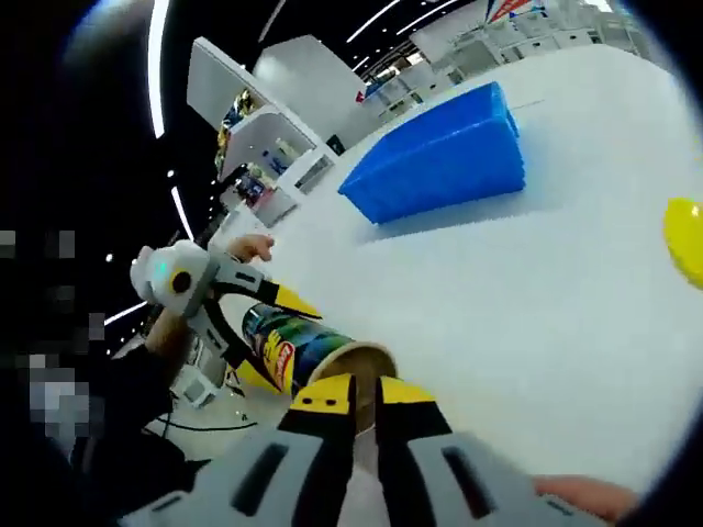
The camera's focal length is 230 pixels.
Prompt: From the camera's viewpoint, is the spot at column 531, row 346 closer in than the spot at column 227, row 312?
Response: yes

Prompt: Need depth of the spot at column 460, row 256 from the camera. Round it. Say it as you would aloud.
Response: seven inches

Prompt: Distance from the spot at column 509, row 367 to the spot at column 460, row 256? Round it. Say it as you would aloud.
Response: four inches

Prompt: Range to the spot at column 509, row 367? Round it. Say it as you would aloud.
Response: four inches

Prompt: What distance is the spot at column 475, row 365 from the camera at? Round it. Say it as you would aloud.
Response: five inches

